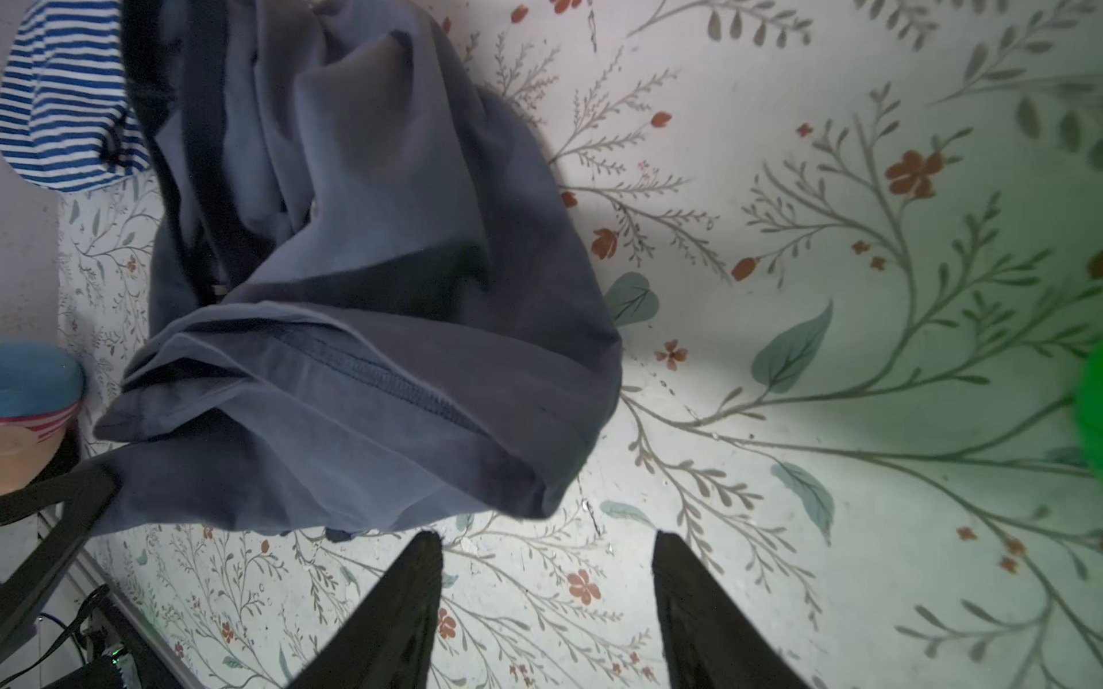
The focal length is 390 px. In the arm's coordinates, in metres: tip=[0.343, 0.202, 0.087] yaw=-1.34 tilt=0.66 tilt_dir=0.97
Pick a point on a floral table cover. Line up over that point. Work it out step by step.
Floral table cover: pixel (829, 173)
Spot straight below the gripper: (623, 467)
Error right in the image ≈ 0.069 m
Error up in the image ≈ 0.100 m
Image right, in the arm's axes = (cos(yaw), sin(yaw)) = (cos(-1.34), sin(-1.34)) = (0.229, -0.973)
Image up, in the arm's axes = (-sin(yaw), cos(yaw)) = (0.973, 0.229)
Move = error right * image right + error up * image up = 0.069 * (0.229, -0.973) + 0.100 * (0.973, 0.229) = (0.113, -0.044) m
New position = tip + move = (0.343, 0.202) + (0.113, -0.044) = (0.456, 0.158) m
Distance to move = sqrt(0.113^2 + (-0.044)^2) = 0.121 m
Lined up to begin with (within 0.02 m)? 0.121 >= 0.02, so no
